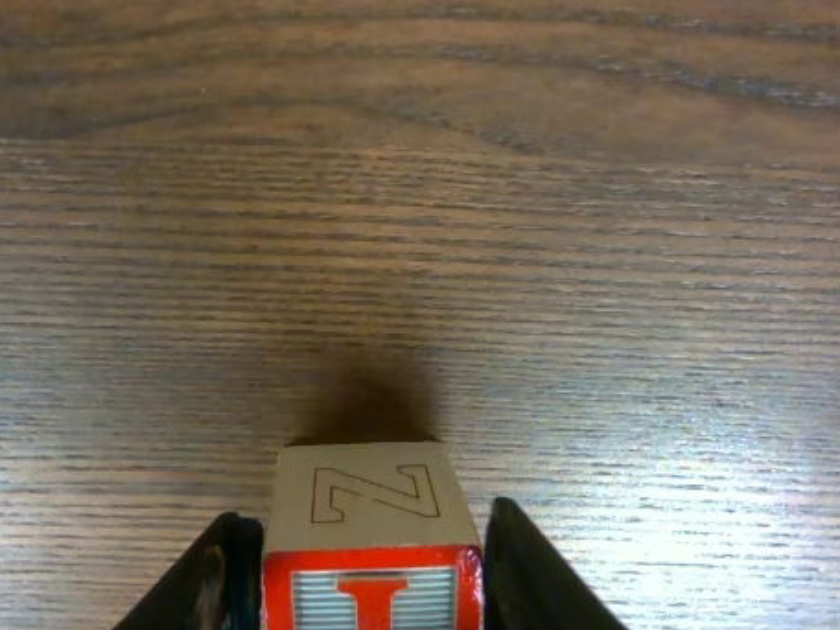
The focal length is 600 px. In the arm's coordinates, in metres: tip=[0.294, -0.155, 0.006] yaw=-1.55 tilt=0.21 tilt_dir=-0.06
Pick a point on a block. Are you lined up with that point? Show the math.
Block: at (373, 546)
Going straight down, the gripper lands at: (345, 544)
Error right in the image: about 0.004 m
Error up in the image: about 0.009 m
Image right, in the arm's axes = (cos(yaw), sin(yaw)) = (cos(-1.55), sin(-1.55)) = (0.021, -1.000)
Image up, in the arm's axes = (-sin(yaw), cos(yaw)) = (1.000, 0.021)
Move = error right * image right + error up * image up = 0.004 * (0.021, -1.000) + 0.009 * (1.000, 0.021) = (0.009, -0.004) m
Goal = tip + move = (0.294, -0.155) + (0.009, -0.004) = (0.303, -0.159) m
Distance to move = sqrt(0.009^2 + (-0.004)^2) = 0.010 m
Lined up (within 0.02 m)? 0.010 < 0.02, so yes
